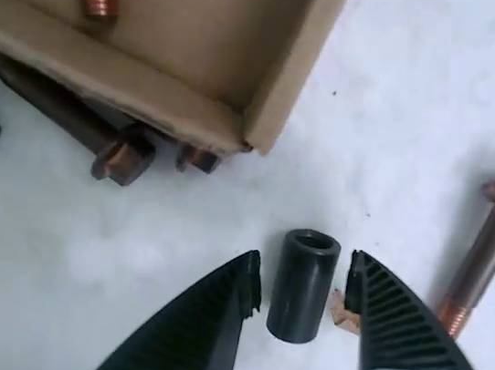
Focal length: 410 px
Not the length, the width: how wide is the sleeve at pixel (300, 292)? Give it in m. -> Looks like 0.019 m.
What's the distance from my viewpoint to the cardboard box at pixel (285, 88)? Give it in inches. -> It's 3.8 in away.
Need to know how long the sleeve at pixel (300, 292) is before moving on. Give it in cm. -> It's 4.0 cm long.
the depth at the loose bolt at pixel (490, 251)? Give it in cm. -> Approximately 14.0 cm.
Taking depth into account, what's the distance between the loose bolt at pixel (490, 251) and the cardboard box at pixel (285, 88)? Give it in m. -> ~0.093 m
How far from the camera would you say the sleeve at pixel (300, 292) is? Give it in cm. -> It's 13.7 cm away.
